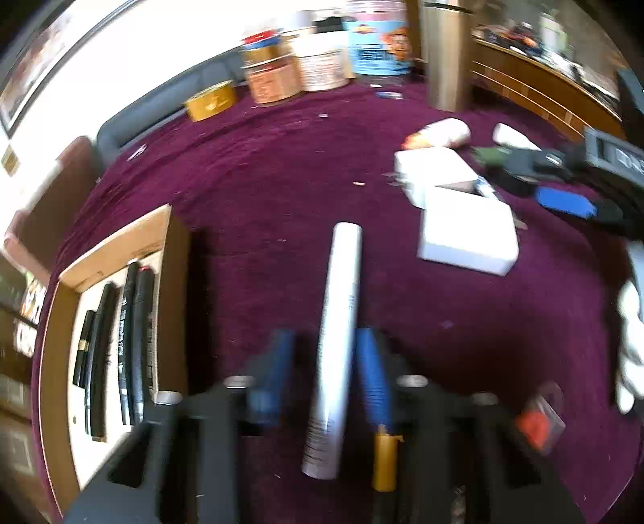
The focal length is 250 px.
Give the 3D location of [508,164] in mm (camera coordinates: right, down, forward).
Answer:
(116, -67, 111)

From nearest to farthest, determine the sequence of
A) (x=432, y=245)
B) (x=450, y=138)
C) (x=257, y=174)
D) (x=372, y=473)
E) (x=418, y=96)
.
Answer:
(x=372, y=473) → (x=432, y=245) → (x=450, y=138) → (x=257, y=174) → (x=418, y=96)

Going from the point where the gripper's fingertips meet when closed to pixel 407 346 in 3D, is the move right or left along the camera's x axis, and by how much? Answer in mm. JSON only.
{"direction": "right", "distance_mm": 44}

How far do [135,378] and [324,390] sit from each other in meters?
0.12

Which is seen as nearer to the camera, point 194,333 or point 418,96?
point 194,333

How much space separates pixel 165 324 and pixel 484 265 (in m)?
0.19

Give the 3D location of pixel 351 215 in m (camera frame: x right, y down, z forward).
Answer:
(0.020, -0.040, 0.172)

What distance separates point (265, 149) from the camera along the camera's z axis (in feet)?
0.81

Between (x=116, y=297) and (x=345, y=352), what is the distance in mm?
209

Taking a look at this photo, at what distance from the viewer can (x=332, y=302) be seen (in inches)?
4.87

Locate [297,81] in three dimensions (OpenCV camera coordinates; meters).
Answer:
(-0.043, -0.308, 0.312)

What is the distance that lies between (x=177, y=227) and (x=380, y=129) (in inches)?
8.79

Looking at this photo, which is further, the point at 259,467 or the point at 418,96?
the point at 418,96

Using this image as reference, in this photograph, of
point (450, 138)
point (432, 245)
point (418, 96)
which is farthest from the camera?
point (418, 96)

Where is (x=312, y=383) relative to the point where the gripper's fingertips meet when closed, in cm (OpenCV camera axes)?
(-0.5, 2.2, -1.4)

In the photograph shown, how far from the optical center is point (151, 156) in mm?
341

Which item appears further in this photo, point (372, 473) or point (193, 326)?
point (193, 326)

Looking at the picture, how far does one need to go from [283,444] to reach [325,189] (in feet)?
0.59

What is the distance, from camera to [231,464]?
4.2cm

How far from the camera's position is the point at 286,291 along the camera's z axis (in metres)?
0.15

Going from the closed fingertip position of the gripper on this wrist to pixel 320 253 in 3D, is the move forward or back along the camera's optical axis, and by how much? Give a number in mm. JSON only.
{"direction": "forward", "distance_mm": 28}

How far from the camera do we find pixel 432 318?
124 mm

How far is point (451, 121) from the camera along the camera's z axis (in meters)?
0.18

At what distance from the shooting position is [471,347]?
4.39 inches

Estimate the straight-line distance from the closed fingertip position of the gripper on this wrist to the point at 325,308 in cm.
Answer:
1.7

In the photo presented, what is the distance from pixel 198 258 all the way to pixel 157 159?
29.9 cm

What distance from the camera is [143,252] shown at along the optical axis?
7.15 inches
